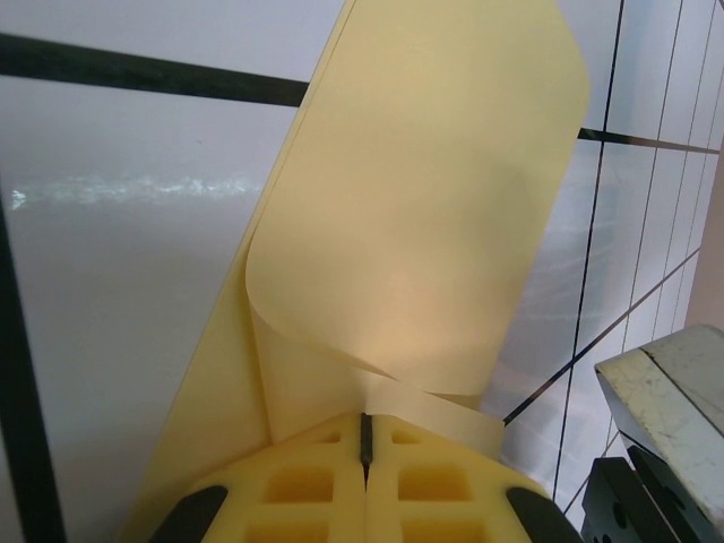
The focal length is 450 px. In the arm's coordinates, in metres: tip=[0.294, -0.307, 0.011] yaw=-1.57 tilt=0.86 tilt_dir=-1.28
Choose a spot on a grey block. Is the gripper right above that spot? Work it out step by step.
Grey block: pixel (668, 396)
Where the gripper would land: (353, 430)
Gap right in the image ≈ 0.024 m
Gap up in the image ≈ 0.017 m
Image right, in the arm's axes = (cos(yaw), sin(yaw)) = (cos(-1.57), sin(-1.57)) = (0.001, -1.000)
Image up, in the arm's axes = (-sin(yaw), cos(yaw)) = (1.000, 0.001)
Move = gap right × image right + gap up × image up = 0.024 × (0.001, -1.000) + 0.017 × (1.000, 0.001) = (0.017, -0.024) m
Goal = tip + move = (0.294, -0.307) + (0.017, -0.024) = (0.311, -0.331) m
Distance to move = √(0.017² + (-0.024)²) = 0.029 m
Lined up (within 0.02 m)? 0.029 ≥ 0.02, so no
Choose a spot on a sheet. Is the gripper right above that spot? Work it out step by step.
Sheet: pixel (419, 204)
Where the gripper would land: (353, 430)
Gap right in the image ≈ 0.020 m
Gap up in the image ≈ 0.047 m
Image right, in the arm's axes = (cos(yaw), sin(yaw)) = (cos(-1.57), sin(-1.57)) = (0.001, -1.000)
Image up, in the arm's axes = (-sin(yaw), cos(yaw)) = (1.000, 0.001)
Move = gap right × image right + gap up × image up = 0.020 × (0.001, -1.000) + 0.047 × (1.000, 0.001) = (0.047, -0.020) m
Goal = tip + move = (0.294, -0.307) + (0.047, -0.020) = (0.341, -0.327) m
Distance to move = √(0.047² + (-0.020)²) = 0.051 m
Lined up (within 0.02 m)? 0.051 ≥ 0.02, so no
